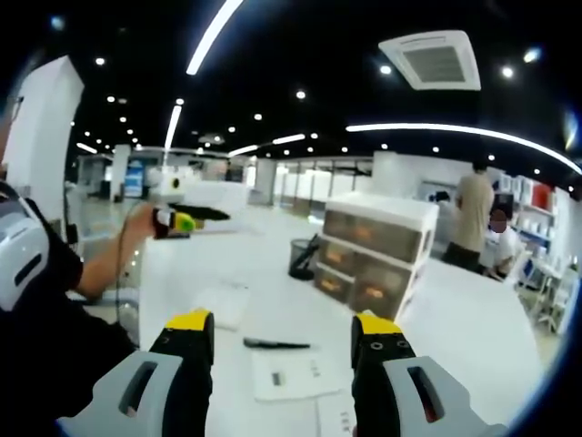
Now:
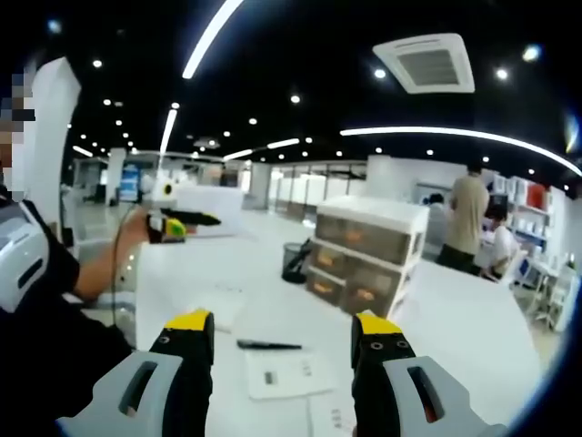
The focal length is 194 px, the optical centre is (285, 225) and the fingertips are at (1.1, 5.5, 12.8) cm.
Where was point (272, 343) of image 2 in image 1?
[279, 342]
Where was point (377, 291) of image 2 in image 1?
[387, 289]
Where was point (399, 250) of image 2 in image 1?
[410, 248]
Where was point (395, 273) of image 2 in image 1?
[405, 271]
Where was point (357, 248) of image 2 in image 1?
[367, 245]
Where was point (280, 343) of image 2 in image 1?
[288, 342]
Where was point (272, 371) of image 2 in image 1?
[280, 372]
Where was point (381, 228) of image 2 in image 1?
[391, 225]
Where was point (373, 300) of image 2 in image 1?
[382, 298]
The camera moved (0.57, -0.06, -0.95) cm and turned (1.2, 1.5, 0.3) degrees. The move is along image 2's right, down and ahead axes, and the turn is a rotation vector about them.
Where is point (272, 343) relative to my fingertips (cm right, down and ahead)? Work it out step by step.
In image 1: (279, 342)
Lens distortion: too large to triangulate
Depth ~ 26.8 cm
Right of the camera ~ -2.2 cm
Down from the camera ~ 18.8 cm
Offset = (right, down, depth) - fingertips = (-2.2, 18.8, 26.8) - (1.1, 5.5, 12.8) = (-3.3, 13.3, 14.0) cm
Would closing now pinch that exact spot? no
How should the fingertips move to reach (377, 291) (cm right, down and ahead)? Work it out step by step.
In image 1: (387, 289)
Lens distortion: too large to triangulate
Depth ~ 31.5 cm
Right of the camera ~ 17.1 cm
Down from the camera ~ 12.3 cm
Offset = (right, down, depth) - fingertips = (17.1, 12.3, 31.5) - (1.1, 5.5, 12.8) = (16.0, 6.8, 18.7) cm
Would closing now pinch that exact spot? no
